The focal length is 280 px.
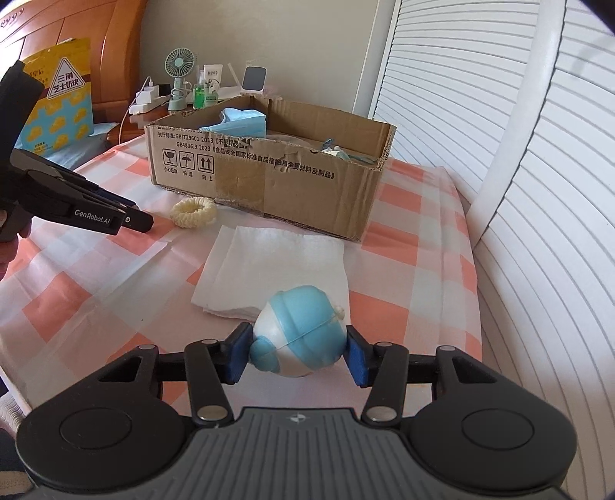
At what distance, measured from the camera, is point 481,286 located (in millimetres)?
347

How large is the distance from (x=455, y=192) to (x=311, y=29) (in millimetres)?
820

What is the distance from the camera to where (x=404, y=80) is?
673 mm

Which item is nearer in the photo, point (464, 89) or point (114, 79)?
point (464, 89)

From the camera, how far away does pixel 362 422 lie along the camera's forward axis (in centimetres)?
5.5

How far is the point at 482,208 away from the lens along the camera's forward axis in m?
0.347

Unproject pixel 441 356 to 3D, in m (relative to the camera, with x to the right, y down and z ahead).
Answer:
(0.047, 0.030, 0.082)

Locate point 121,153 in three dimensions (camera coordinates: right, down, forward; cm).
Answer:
(-28.1, -17.6, 36.8)

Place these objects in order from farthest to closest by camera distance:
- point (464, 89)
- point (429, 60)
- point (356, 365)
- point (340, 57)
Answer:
point (340, 57), point (429, 60), point (464, 89), point (356, 365)

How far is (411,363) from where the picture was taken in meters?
0.087

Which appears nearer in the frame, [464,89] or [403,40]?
[464,89]

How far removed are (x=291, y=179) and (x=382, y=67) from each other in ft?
2.976

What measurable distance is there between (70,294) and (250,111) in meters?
0.301

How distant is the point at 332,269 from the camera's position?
0.239 metres

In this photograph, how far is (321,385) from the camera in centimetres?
16.2

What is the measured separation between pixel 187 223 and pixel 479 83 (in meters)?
0.531

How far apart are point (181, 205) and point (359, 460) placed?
272 mm

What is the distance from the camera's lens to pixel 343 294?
0.215 meters

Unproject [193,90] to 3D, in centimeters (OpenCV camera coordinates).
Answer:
(-34.6, -57.3, 77.2)

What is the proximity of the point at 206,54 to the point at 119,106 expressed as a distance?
1.227 feet

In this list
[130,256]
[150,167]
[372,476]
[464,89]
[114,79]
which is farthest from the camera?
[114,79]

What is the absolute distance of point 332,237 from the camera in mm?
270

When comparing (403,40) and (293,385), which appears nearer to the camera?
(293,385)
